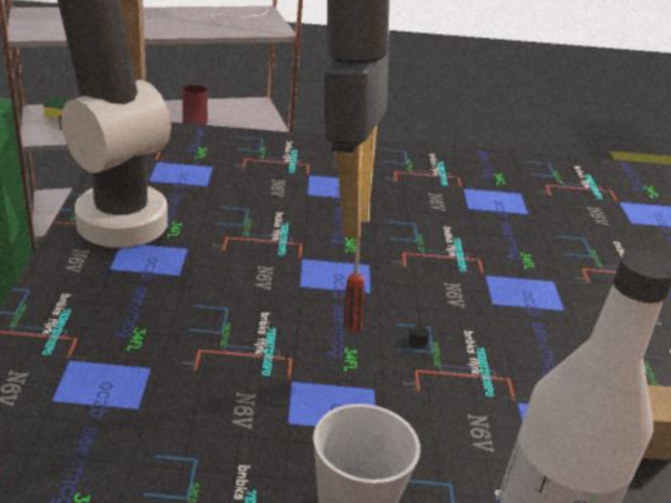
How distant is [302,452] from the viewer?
71.8 centimetres

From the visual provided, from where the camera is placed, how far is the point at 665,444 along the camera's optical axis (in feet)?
2.466

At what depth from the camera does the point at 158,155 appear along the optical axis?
3.894 feet

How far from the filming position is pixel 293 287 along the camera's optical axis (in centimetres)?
93.5

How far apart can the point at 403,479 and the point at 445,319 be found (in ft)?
1.094

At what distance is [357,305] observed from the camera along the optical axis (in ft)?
2.552

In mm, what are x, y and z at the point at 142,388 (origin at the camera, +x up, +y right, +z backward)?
(-134, -189, -764)

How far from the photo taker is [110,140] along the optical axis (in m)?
0.884

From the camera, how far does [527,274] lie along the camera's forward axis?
1009 millimetres

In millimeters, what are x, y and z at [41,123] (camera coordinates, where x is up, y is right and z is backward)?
(349, -796, -2121)

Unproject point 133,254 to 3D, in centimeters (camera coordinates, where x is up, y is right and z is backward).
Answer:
(-0.4, -24.7, -95.9)

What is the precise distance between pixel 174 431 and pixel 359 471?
0.176m

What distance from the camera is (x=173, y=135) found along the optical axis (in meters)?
1.250

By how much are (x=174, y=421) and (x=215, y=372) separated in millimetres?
79

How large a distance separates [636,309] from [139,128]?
62.1 centimetres

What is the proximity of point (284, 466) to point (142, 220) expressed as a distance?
0.395 meters

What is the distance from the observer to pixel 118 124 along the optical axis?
0.890 m
